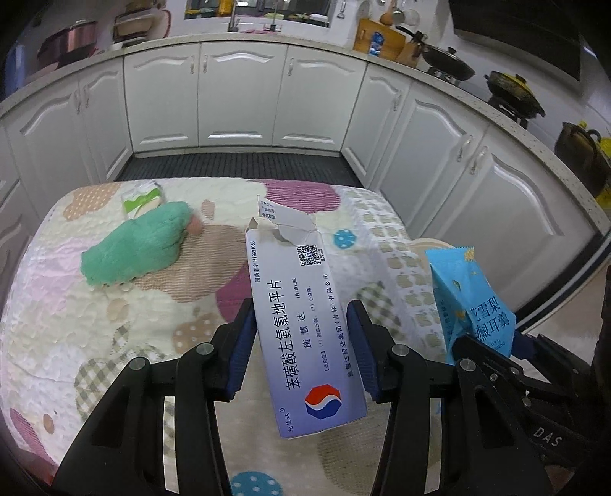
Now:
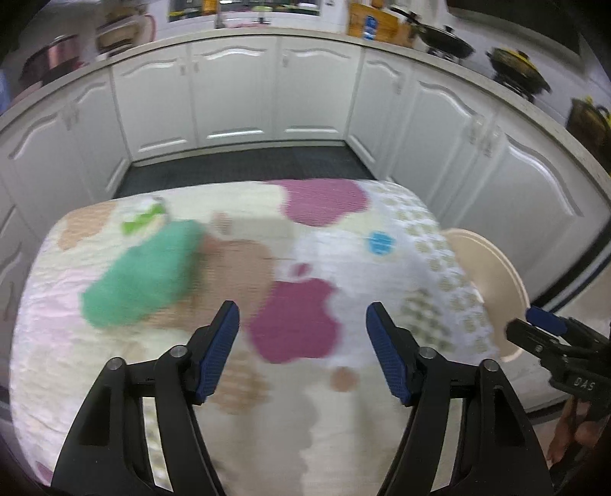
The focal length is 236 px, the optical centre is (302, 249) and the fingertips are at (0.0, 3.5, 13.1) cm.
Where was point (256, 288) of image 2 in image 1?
[232, 264]
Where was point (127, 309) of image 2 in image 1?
[120, 272]
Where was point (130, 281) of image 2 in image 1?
[127, 245]
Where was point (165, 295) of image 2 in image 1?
[155, 261]
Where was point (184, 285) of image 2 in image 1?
[171, 254]
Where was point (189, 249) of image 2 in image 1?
[179, 224]
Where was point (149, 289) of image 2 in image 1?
[142, 255]
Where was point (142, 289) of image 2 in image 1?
[135, 255]
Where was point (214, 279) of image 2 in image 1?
[196, 254]
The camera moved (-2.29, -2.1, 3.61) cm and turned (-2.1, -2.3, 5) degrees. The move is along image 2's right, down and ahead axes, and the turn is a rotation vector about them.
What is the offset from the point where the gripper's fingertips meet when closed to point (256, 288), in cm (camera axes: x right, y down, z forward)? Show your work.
Same point in image 1: (232, 264)
Lens distortion: small
With the camera's turn undone = (232, 264) rotated by (2.1, 2.3, -5) degrees = (243, 261)
Disparity in y = 261 - 288 = -27 px
Pixels from centre = 261 - 249 = 12 px
Depth = (focal length * move down - pixels from centre * move ahead) / disparity = (236 * (-2.1) - 12 * 3.61) / (-27) = (-495.6 - 43.32) / (-27) = -538.92 / (-27) = 20.0 cm
Right of the camera = (x - centre x) * depth / focal length = (256 - 302) * 20.0 / 236 = -3.9 cm
Down from the camera = (y - centre y) * depth / focal length = (288 - 249) * 20.0 / 236 = 3.3 cm
Offset = (right, down, depth) - fingertips = (-3.9, 3.3, 20.0) - (0.0, 3.5, 13.1) = (-3.9, -0.2, 6.9) cm
Between the fingers? no
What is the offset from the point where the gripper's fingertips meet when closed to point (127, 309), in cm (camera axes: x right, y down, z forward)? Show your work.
Same point in image 1: (120, 272)
Lens distortion: too large to triangulate
Estimated depth ~ 14.4 cm
Right of the camera ~ -13.8 cm
Down from the camera ~ 4.7 cm
Offset = (right, down, depth) - fingertips = (-13.8, 4.7, 14.4) - (0.0, 3.5, 13.1) = (-13.8, 1.2, 1.3) cm
Between the fingers? no
